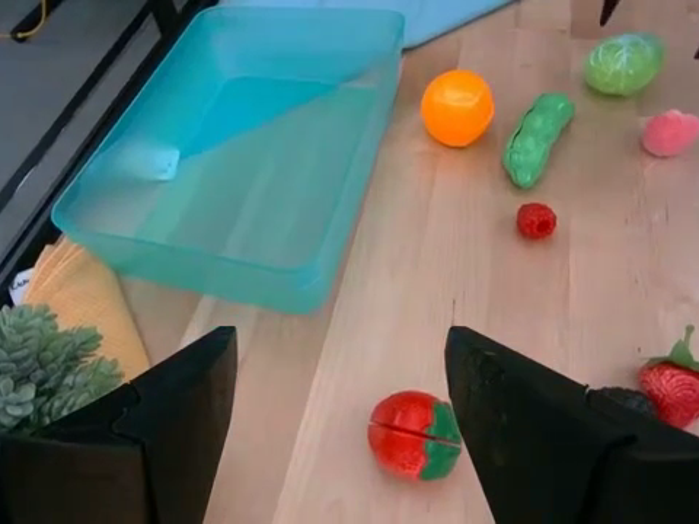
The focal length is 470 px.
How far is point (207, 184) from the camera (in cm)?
39.3
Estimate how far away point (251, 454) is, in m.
0.269
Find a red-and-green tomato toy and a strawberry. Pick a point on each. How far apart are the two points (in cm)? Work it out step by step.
Red-and-green tomato toy: pixel (415, 438), depth ≈ 22.5 cm
Strawberry: pixel (680, 386), depth ≈ 23.0 cm
Offset across the image ≈ 13.4 cm
Depth offset = 23.0 - 22.5 = 0.5 cm
Straight-line distance = sqrt(offset across the image^2 + depth offset^2) = sqrt(13.4^2 + 0.5^2) = 13.4 cm
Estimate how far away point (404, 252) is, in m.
0.327
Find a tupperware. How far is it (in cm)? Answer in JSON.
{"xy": [211, 198], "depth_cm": 38.3}
